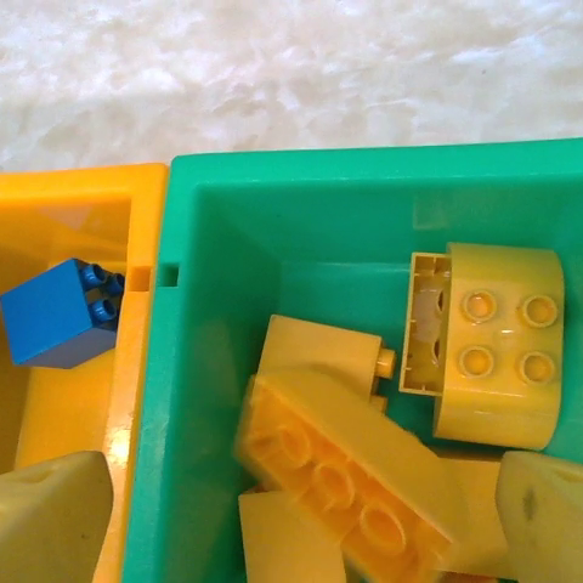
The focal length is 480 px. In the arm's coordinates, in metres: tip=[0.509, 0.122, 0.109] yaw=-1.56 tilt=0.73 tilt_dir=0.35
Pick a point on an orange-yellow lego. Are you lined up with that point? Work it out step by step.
Orange-yellow lego: at (484, 340)
Where the gripper would land if lowered straight down: (343, 458)
Offset right in the image ≈ 0.039 m
Offset up in the image ≈ 0.032 m
Image right, in the arm's axes = (cos(yaw), sin(yaw)) = (cos(-1.56), sin(-1.56)) = (0.011, -1.000)
Image up, in the arm's axes = (-sin(yaw), cos(yaw)) = (1.000, 0.011)
Move = offset right * image right + offset up * image up = 0.039 * (0.011, -1.000) + 0.032 * (1.000, 0.011) = (0.032, -0.039) m
New position = tip + move = (0.509, 0.122) + (0.032, -0.039) = (0.541, 0.083) m
Distance to move = sqrt(0.032^2 + (-0.039)^2) = 0.050 m
Lined up (within 0.02 m)? 0.050 >= 0.02, so no
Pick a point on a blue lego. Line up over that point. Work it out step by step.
Blue lego: at (60, 315)
Where the gripper would land if lowered straight down: (343, 458)
Offset right in the image ≈ -0.116 m
Offset up in the image ≈ 0.049 m
Image right, in the arm's axes = (cos(yaw), sin(yaw)) = (cos(-1.56), sin(-1.56)) = (0.011, -1.000)
Image up, in the arm's axes = (-sin(yaw), cos(yaw)) = (1.000, 0.011)
Move = offset right * image right + offset up * image up = -0.116 * (0.011, -1.000) + 0.049 * (1.000, 0.011) = (0.048, 0.117) m
New position = tip + move = (0.509, 0.122) + (0.048, 0.117) = (0.557, 0.239) m
Distance to move = sqrt(0.048^2 + 0.117^2) = 0.126 m
Lined up already (within 0.02 m)? 0.126 >= 0.02, so no
